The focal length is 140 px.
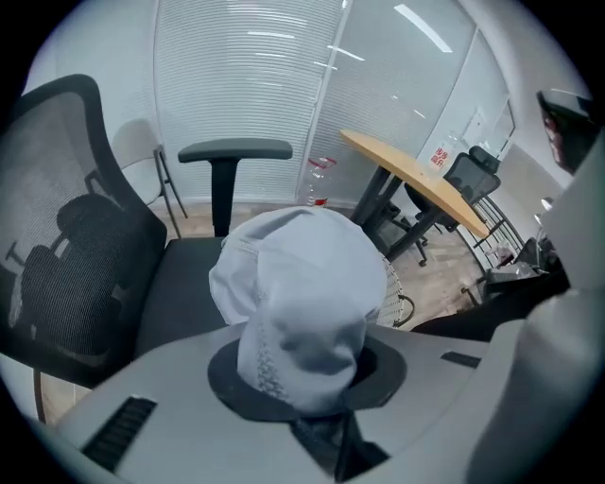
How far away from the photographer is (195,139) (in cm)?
73.0

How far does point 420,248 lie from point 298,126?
153.6 centimetres

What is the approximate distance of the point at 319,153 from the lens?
100.8 centimetres

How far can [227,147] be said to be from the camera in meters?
0.228

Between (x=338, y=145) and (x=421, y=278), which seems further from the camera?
(x=421, y=278)

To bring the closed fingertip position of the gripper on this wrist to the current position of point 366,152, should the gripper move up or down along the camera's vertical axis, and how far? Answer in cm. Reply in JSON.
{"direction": "up", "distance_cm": 37.8}

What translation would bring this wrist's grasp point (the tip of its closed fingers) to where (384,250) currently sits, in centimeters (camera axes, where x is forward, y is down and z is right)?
(110.2, 1.4, 73.8)

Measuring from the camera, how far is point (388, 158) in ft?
1.381

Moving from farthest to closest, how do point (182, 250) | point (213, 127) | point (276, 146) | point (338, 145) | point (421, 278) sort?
point (421, 278) > point (338, 145) > point (213, 127) > point (182, 250) > point (276, 146)

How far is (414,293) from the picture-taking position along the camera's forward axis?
1.024 metres

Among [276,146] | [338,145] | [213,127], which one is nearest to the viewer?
[276,146]

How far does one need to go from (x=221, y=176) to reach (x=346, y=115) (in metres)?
1.021

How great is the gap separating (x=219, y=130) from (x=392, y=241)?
180.7 cm

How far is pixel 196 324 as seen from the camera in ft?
0.898

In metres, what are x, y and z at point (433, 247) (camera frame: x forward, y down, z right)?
(1.479, 0.046, 1.688)

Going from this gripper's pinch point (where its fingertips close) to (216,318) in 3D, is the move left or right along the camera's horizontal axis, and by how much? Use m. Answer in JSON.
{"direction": "left", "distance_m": 0.219}

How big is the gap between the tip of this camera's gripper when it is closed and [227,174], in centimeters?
33.4

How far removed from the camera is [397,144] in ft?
3.103

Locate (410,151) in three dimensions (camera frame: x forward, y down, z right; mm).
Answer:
(992, -841, 983)

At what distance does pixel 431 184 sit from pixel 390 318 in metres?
0.511

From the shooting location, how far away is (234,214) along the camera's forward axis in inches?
44.07

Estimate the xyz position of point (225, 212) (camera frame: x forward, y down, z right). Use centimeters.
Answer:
(37.4, -8.9, -22.0)

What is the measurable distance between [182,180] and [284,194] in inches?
35.12

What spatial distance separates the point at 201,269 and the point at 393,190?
1272 mm

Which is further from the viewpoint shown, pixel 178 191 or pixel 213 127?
pixel 178 191

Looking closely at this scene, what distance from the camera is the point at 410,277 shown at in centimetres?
111.5
